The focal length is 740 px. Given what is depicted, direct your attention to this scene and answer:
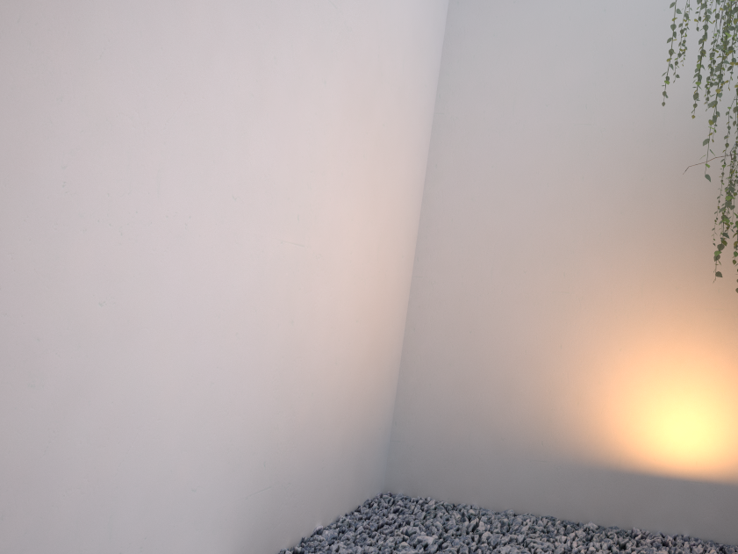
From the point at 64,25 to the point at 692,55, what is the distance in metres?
2.93

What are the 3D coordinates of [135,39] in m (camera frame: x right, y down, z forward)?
(-0.53, -0.55, 1.95)

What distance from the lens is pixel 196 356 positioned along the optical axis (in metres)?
2.29

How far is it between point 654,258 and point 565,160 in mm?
697

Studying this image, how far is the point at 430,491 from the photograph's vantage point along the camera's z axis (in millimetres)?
3853

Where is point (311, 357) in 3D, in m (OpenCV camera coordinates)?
(-0.21, 0.32, 2.99)

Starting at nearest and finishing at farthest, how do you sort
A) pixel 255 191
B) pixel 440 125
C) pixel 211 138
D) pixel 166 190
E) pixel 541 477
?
pixel 166 190 < pixel 211 138 < pixel 255 191 < pixel 541 477 < pixel 440 125

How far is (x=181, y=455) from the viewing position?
2276mm

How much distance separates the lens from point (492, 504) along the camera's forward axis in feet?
12.2

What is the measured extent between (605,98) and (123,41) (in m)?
2.53

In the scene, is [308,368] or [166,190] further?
[308,368]

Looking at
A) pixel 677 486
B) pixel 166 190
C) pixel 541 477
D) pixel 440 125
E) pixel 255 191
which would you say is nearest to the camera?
pixel 166 190

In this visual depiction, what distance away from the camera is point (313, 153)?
2826 millimetres

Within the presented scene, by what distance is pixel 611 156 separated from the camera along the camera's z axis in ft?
12.0

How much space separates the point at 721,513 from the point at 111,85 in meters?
3.13

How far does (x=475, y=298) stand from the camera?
3861 millimetres

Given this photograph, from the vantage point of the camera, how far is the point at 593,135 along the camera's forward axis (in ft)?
12.2

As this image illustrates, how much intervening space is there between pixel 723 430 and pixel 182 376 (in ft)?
8.32

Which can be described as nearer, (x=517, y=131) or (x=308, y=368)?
(x=308, y=368)

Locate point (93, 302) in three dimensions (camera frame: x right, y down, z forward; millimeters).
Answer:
(-614, 64, 1907)

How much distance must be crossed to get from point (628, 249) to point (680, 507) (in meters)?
1.34

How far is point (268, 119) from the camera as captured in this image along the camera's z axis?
8.27 ft

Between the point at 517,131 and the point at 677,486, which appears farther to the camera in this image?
the point at 517,131
